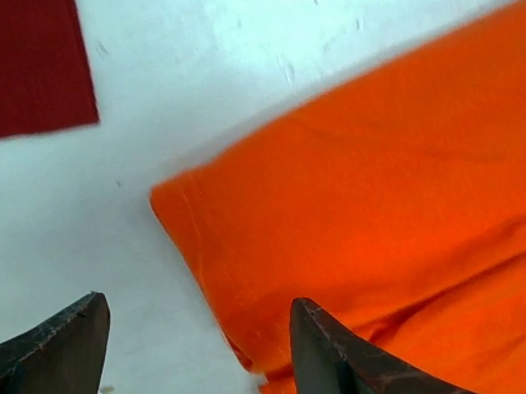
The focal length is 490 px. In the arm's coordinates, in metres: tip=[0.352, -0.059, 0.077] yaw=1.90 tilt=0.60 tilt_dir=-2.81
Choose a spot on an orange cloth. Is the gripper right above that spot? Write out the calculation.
Orange cloth: at (436, 199)
Spot straight below the gripper: (202, 255)
Error right in the image ≈ 0.097 m
Error up in the image ≈ 0.023 m
Image right, in the arm's axes = (cos(yaw), sin(yaw)) = (cos(1.90), sin(1.90)) = (-0.323, 0.946)
Image up, in the arm's axes = (-sin(yaw), cos(yaw)) = (-0.946, -0.323)
Move = error right · image right + error up · image up = 0.097 · (-0.323, 0.946) + 0.023 · (-0.946, -0.323) = (-0.053, 0.084) m
Target = tip + move = (0.352, -0.059) + (-0.053, 0.084) = (0.299, 0.025) m
Distance to move = √((-0.053)² + 0.084²) = 0.099 m
Lined up (within 0.02 m)? 0.099 ≥ 0.02, so no
